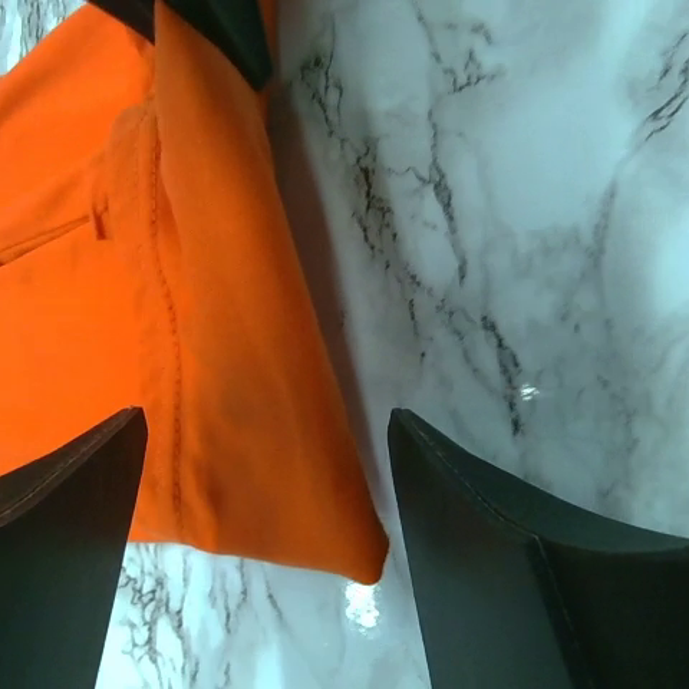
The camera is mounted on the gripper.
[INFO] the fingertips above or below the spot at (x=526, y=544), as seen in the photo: Above
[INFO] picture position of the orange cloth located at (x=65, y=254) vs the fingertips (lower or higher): Higher
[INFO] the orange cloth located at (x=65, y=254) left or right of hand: Left
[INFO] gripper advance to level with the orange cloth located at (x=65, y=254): 89 mm
